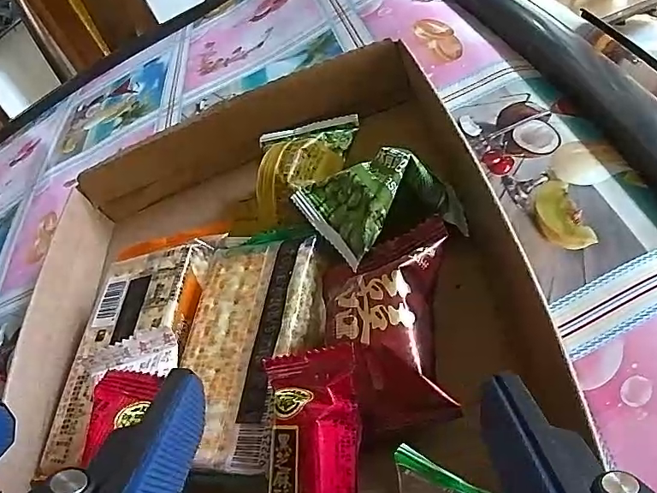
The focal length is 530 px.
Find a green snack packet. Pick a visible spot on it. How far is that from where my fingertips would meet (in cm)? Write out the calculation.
Where the fingertips would meet: pixel (344, 384), depth ≈ 12.9 cm
Green snack packet: pixel (384, 195), depth ≈ 18.1 cm
Ahead = object depth - fingertip depth = 18.1 - 12.9 = 5.2 cm
Right of the fingertips ≈ 1.4 cm
Down from the fingertips ≈ -5.2 cm
Straight-line distance = √(ahead² + right² + down²) = √(5.2² + 1.4² + (-5.2)²) = 7.5 cm
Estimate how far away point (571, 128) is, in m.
0.216
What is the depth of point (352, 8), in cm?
36.1
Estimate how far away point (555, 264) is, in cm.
17.5
